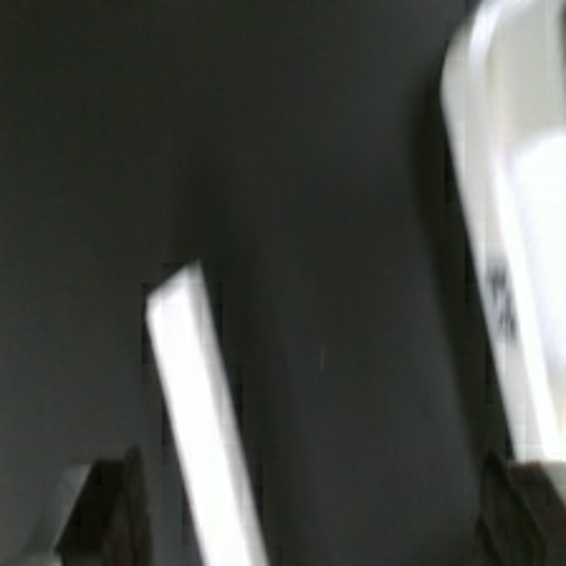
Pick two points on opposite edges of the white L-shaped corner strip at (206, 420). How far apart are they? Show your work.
Physical span: about 2.8 cm
Opposite edges: (173, 428), (232, 414)
Span in the image = sqrt((232 - 173)^2 + (428 - 414)^2) = 61 px
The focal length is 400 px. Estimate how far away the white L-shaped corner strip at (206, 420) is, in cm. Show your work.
Distance = focal length * physical span / span in the image = 400 * 2.8 / 61 = 18.4 cm
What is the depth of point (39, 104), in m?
0.212
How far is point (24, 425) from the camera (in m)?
0.218
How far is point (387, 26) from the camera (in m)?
0.212
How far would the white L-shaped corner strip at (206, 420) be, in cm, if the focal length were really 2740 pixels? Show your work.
Distance = focal length * physical span / span in the image = 2740 * 2.8 / 61 = 125.8 cm
